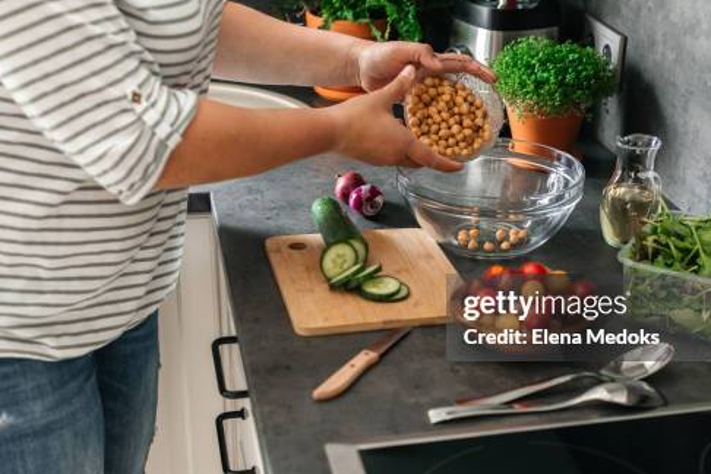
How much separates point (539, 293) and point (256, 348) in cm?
31

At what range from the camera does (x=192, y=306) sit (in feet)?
5.06

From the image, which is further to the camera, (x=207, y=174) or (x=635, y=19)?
(x=635, y=19)

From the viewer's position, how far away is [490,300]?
3.60 ft

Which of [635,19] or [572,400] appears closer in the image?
[572,400]

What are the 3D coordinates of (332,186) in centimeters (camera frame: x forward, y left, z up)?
(157, 4, 8)

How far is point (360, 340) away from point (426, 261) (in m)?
0.21

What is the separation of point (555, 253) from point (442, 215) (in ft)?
0.52

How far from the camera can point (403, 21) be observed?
6.19 ft

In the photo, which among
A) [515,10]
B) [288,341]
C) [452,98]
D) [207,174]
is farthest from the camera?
[515,10]

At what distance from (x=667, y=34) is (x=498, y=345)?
64 cm

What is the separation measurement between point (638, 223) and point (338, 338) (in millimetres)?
443

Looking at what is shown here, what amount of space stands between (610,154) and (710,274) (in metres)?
0.62

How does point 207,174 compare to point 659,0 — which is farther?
point 659,0

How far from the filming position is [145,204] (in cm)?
100

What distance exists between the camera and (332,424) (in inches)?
38.8

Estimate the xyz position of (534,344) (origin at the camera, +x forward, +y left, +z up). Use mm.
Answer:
(1073, -190, -114)

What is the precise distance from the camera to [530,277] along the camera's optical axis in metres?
1.10

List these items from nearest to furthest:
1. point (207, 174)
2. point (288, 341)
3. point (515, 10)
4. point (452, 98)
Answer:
point (207, 174), point (288, 341), point (452, 98), point (515, 10)

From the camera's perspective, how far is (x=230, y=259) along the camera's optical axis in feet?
4.39

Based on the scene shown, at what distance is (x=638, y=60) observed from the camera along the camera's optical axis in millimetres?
1554

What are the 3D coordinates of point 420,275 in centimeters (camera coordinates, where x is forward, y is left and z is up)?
(128, -8, -5)

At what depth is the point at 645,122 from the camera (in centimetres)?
155
